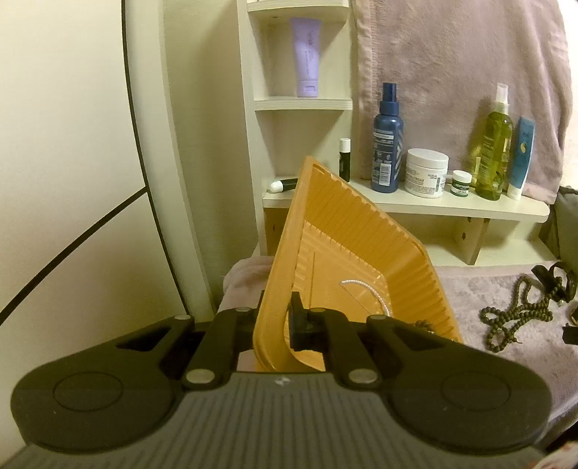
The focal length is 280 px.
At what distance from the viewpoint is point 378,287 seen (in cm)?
33.2

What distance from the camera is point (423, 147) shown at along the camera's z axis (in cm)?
36.4

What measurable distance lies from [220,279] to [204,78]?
40.0 cm

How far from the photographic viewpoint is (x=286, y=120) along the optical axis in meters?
0.390

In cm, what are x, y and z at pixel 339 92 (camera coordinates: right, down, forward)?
(7.3, -20.5, 35.8)

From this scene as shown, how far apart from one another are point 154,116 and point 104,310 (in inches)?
12.04

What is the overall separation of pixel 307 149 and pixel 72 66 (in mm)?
367

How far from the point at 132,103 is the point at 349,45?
1.124 feet

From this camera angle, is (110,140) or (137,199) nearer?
(110,140)

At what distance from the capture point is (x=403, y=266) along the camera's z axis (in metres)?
0.347

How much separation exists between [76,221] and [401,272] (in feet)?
1.412

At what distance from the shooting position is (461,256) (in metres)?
0.392

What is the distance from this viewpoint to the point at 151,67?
0.325 metres

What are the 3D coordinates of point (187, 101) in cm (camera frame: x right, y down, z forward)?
(-16.2, -21.2, 38.5)

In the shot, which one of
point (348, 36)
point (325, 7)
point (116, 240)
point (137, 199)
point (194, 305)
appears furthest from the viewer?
point (194, 305)

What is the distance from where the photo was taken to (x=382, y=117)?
1.052ft

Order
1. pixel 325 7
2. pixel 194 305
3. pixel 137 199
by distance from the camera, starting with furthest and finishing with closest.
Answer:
pixel 194 305
pixel 137 199
pixel 325 7

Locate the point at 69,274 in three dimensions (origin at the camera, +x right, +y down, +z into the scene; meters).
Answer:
(-0.275, 0.051, 0.264)

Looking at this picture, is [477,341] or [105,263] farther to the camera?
[105,263]

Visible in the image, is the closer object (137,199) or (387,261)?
(387,261)

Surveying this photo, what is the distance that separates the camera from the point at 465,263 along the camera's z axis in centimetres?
37.5

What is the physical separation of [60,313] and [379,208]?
427 mm

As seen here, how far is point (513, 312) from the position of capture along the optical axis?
0.857 ft
